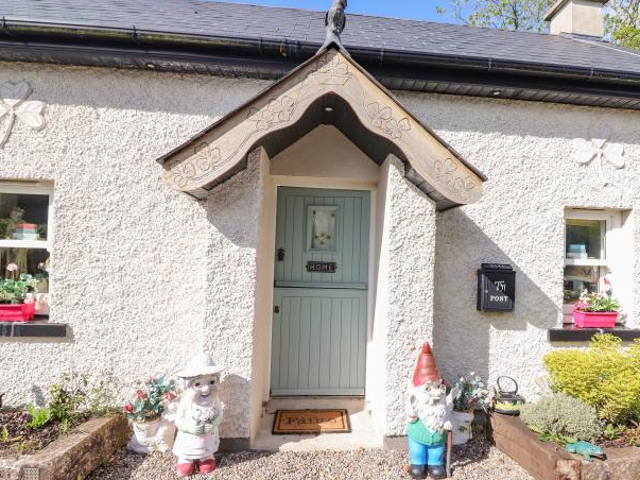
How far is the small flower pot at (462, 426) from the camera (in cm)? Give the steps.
Endpoints: (462, 411), (460, 445)
Real size ≈ 34.5 cm
Apparent size = √((462 − 460)² + (445 − 411)²) = 34 px
Focal length ≈ 370 px
Depth = focal length × real size / apparent size = 370 × 34.5 / 34 = 375.4 cm
